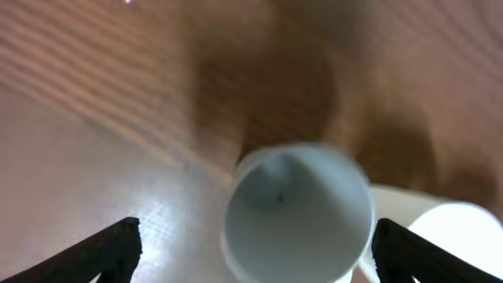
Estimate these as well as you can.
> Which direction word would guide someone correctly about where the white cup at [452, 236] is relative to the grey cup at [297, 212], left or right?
Right.
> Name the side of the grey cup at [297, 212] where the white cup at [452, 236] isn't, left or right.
Left.
